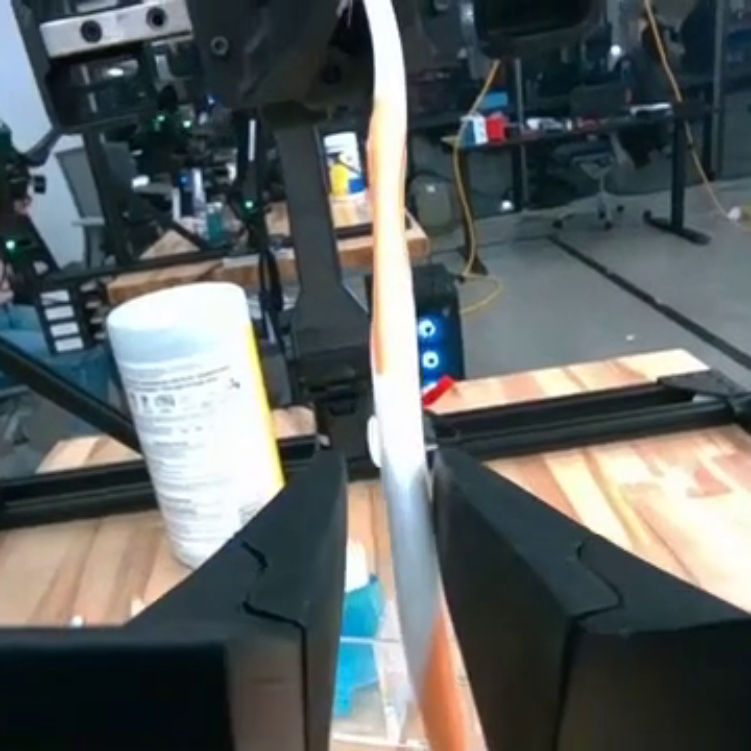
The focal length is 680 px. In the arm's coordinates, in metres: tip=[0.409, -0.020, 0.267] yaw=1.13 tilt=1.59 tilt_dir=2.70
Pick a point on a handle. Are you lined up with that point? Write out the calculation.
Handle: pixel (393, 418)
Going straight down, the gripper lands at: (407, 516)
Offset right in the picture ≈ 0.000 m
Offset up in the picture ≈ 0.009 m
Picture right, in the arm's axes = (cos(yaw), sin(yaw)) = (cos(1.13), sin(1.13)) = (0.427, 0.904)
Picture up, in the arm's axes = (-sin(yaw), cos(yaw)) = (-0.904, 0.427)
Move = offset right × picture right + offset up × picture up = 0.000 × (0.427, 0.904) + 0.009 × (-0.904, 0.427) = (-0.008, 0.004) m
New position = tip + move = (0.409, -0.020) + (-0.008, 0.004) = (0.401, -0.016) m
Length of the move = √((-0.008)² + 0.004²) = 0.009 m
Lined up (within 0.02 m)? 0.009 < 0.02, so yes
